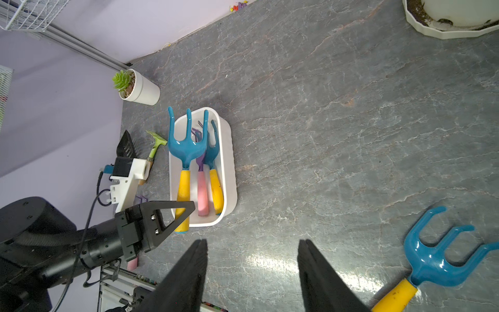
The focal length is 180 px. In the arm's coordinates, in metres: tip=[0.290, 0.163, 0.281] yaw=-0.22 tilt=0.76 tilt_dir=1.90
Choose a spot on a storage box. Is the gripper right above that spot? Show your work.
Storage box: pixel (229, 162)
Where the gripper would land: (314, 204)
Offset right in the picture ~ -0.170 m
Offset up in the picture ~ 0.078 m
Picture right, in the arm's axes = (cos(yaw), sin(yaw)) = (cos(-0.22), sin(-0.22)) = (0.976, -0.218)
Picture up, in the arm's axes = (-sin(yaw), cos(yaw)) = (0.218, 0.976)
Move = offset right * picture right + offset up * picture up = -0.170 * (0.976, -0.218) + 0.078 * (0.218, 0.976) = (-0.149, 0.113) m
Goal = tip + move = (0.290, 0.163) + (-0.149, 0.113) = (0.141, 0.276) m
Length of the move = sqrt((-0.149)**2 + 0.113**2) = 0.187 m
Lined up (within 0.02 m)? 0.187 >= 0.02, so no
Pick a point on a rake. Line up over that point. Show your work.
Rake: pixel (186, 145)
Where the gripper would land: (314, 204)
Offset right in the picture ~ -0.222 m
Offset up in the picture ~ 0.102 m
Picture right, in the arm's axes = (cos(yaw), sin(yaw)) = (cos(-0.22), sin(-0.22)) = (0.976, -0.218)
Picture up, in the arm's axes = (-sin(yaw), cos(yaw)) = (0.218, 0.976)
Move = offset right * picture right + offset up * picture up = -0.222 * (0.976, -0.218) + 0.102 * (0.218, 0.976) = (-0.194, 0.148) m
Goal = tip + move = (0.290, 0.163) + (-0.194, 0.148) = (0.096, 0.311) m
Length of the move = sqrt((-0.194)**2 + 0.148**2) = 0.244 m
Lined up before the move (within 0.02 m)? 0.244 >= 0.02, so no
